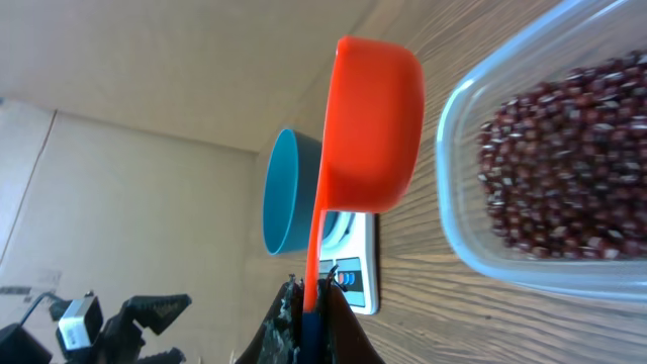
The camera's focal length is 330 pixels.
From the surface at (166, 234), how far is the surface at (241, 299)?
33.2 centimetres
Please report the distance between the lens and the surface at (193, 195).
112.0 centimetres
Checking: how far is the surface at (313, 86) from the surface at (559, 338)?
60.6 centimetres
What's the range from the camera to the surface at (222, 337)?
110.3 centimetres
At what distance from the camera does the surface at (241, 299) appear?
111.2 centimetres
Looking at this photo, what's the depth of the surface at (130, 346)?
42.6 centimetres
